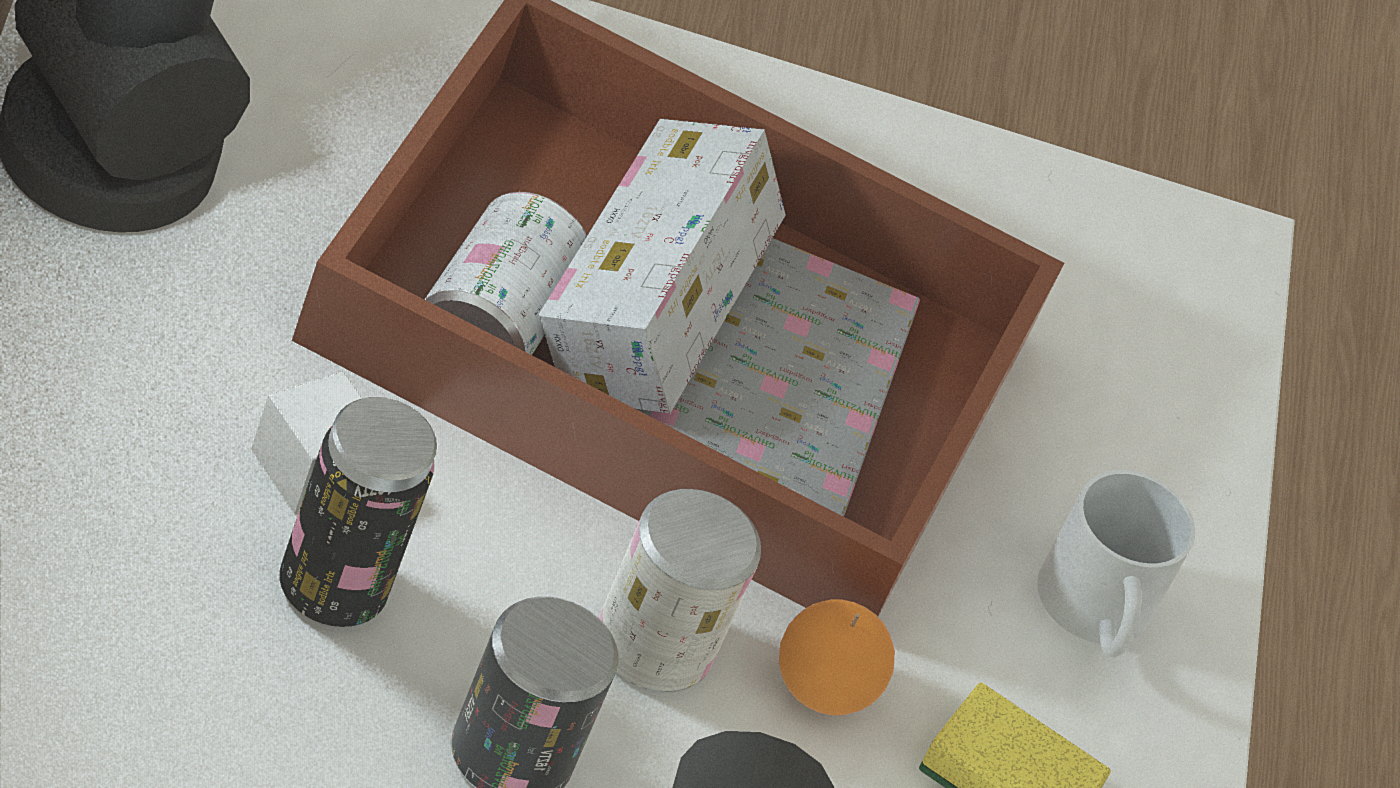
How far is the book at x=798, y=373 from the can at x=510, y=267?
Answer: 0.21 meters
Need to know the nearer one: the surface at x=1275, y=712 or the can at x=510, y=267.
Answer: The can at x=510, y=267
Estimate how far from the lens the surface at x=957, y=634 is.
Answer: 2.91 meters
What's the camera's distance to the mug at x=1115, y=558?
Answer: 2.88 meters
